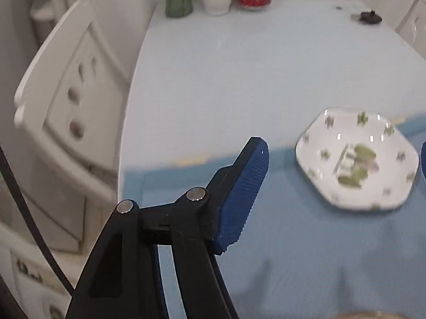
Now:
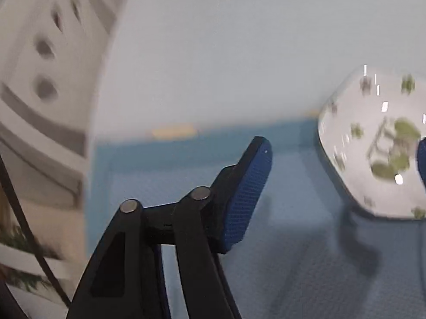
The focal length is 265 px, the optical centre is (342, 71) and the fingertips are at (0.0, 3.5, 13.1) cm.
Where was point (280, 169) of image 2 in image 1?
[270, 183]
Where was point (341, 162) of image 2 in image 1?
[314, 175]
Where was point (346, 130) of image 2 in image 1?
[317, 154]
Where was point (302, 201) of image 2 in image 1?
[288, 205]
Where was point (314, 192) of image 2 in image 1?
[296, 197]
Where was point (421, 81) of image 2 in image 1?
[374, 116]
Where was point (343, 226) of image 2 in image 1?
[318, 220]
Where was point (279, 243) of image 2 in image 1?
[269, 241]
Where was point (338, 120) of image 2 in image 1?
[310, 147]
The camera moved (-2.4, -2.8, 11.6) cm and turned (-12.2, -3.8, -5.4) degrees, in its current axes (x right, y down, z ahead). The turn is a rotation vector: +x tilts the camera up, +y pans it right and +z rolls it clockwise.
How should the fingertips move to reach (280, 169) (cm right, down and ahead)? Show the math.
Same point in image 1: (270, 183)
Lens distortion: too large to triangulate
Estimated depth ≈ 24.6 cm
Right of the camera ≈ -6.1 cm
Down from the camera ≈ 9.7 cm
Offset = (right, down, depth) - fingertips = (-6.1, 9.7, 24.6) - (0.0, 3.5, 13.1) = (-6.1, 6.2, 11.5) cm
Between the fingers? no
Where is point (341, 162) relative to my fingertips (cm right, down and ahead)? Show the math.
Same point in image 1: (314, 175)
Lens distortion: small
Corrected for the turn = (314, 175) rotated by (12.2, 3.8, 5.4) degrees = (326, 112)
Disparity in y = 112 - 162 = -50 px
Pixels from centre = 112 - 71 = 41 px
Depth = (focal length * move down - pixels from centre * move ahead) / disparity = (265 * (-2.8) - 41 * 11.6) / (-50) = (-742 - 475.6) / (-50) = -1217.6 / (-50) = 24.4 cm
Right of the camera ≈ -0.1 cm
Down from the camera ≈ 8.7 cm
Offset = (right, down, depth) - fingertips = (-0.1, 8.7, 24.4) - (0.0, 3.5, 13.1) = (-0.1, 5.2, 11.3) cm
Between the fingers? no
